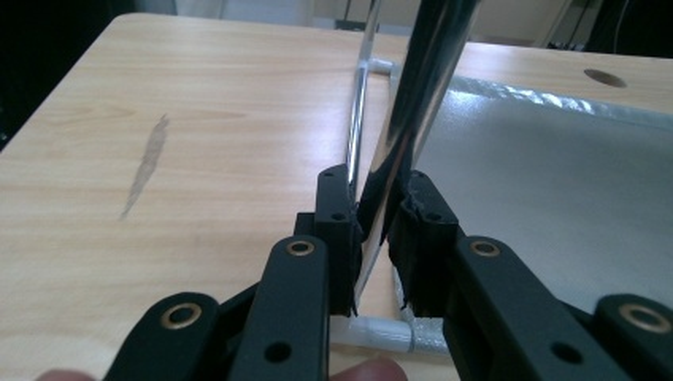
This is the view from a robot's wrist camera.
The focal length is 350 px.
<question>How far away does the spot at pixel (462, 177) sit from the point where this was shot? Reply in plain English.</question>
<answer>The spot at pixel (462, 177) sits 229 millimetres from the camera.</answer>
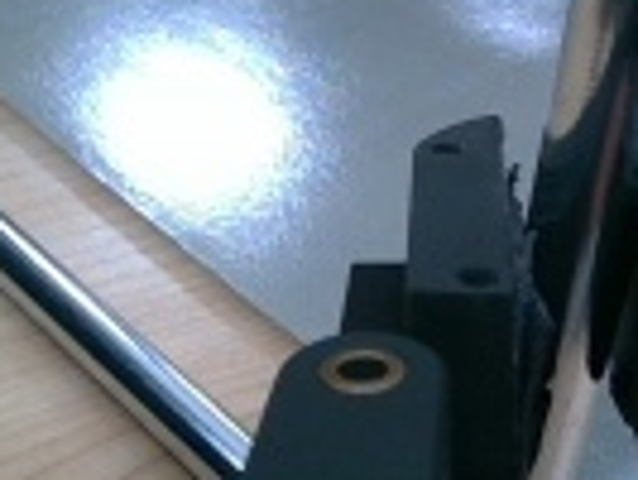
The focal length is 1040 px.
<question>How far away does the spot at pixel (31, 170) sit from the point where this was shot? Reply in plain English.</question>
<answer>The spot at pixel (31, 170) sits 224 millimetres from the camera.</answer>
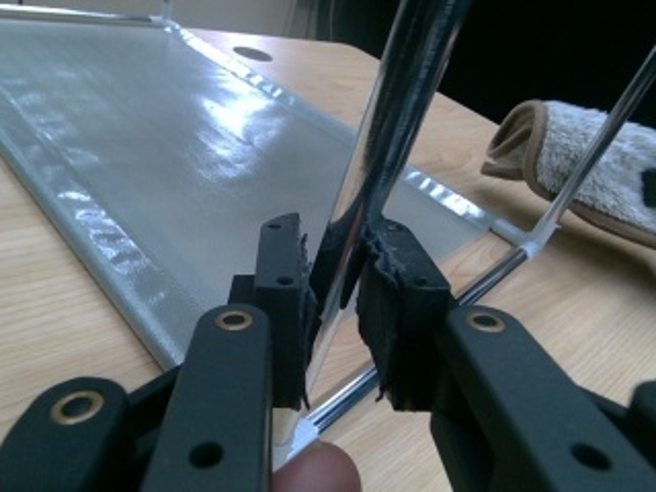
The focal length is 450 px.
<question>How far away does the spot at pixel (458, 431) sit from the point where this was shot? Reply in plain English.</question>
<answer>The spot at pixel (458, 431) sits 74 millimetres from the camera.</answer>
